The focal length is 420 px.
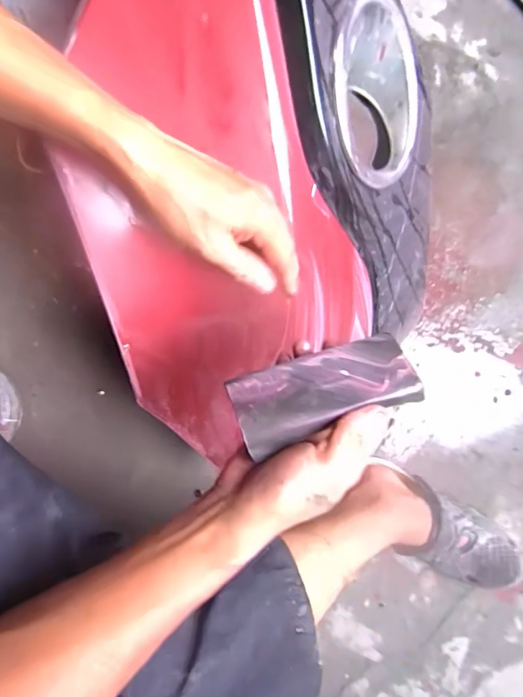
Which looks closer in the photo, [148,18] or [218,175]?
[218,175]

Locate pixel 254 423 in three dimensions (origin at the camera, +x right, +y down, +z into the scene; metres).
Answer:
(-0.005, 0.054, 0.301)

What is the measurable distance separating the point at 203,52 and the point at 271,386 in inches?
11.15

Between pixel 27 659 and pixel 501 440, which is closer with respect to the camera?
pixel 27 659

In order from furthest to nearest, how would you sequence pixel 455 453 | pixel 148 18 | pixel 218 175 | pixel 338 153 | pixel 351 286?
pixel 455 453, pixel 351 286, pixel 338 153, pixel 148 18, pixel 218 175

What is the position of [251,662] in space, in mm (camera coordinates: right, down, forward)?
(-9, 270, 362)

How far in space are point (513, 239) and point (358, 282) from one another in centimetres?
42.8

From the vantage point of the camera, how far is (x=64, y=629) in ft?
0.810

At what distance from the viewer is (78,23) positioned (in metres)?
0.333

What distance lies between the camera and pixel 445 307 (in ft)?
2.384

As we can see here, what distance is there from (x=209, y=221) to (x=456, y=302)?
1.874 feet

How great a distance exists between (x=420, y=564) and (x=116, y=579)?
21.30 inches

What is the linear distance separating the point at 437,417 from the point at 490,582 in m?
0.240

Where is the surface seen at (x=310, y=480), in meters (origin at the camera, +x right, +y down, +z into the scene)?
(0.032, 0.087, 0.278)

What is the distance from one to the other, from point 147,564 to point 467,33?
1.058 m

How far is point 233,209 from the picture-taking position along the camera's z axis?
29.9 centimetres

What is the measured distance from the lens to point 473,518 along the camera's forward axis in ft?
1.967

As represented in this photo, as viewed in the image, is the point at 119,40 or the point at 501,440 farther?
the point at 501,440

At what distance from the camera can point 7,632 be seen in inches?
9.89

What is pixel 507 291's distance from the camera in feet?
2.414

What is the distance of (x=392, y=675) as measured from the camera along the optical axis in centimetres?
61.8

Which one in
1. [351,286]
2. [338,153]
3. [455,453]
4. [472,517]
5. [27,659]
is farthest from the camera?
[455,453]

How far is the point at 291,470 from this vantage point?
28.1cm
